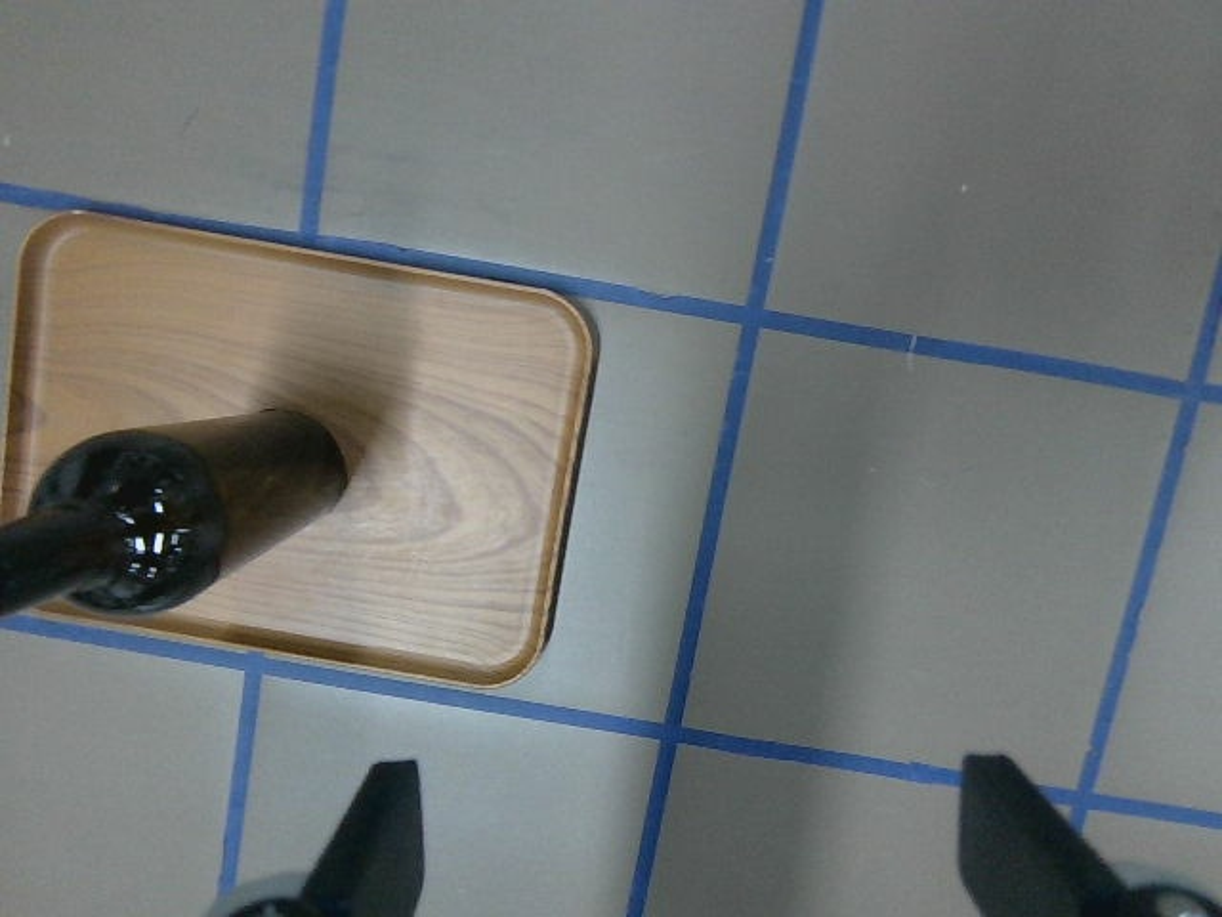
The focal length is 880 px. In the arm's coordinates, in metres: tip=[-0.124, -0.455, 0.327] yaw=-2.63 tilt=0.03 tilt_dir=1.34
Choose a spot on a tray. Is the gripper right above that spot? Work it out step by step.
Tray: pixel (447, 383)
Spot straight below the gripper: (649, 489)
Gap right in the image ≈ -0.111 m
Gap up in the image ≈ 0.060 m
Image right, in the arm's axes = (cos(yaw), sin(yaw)) = (cos(-2.63), sin(-2.63)) = (-0.872, -0.490)
Image up, in the arm's axes = (-sin(yaw), cos(yaw)) = (0.490, -0.872)
Move = gap right × image right + gap up × image up = -0.111 × (-0.872, -0.490) + 0.060 × (0.490, -0.872) = (0.126, 0.002) m
Target = tip + move = (-0.124, -0.455) + (0.126, 0.002) = (0.002, -0.453) m
Distance to move = √(0.126² + 0.002²) = 0.126 m
Lined up (within 0.02 m)? 0.126 ≥ 0.02, so no
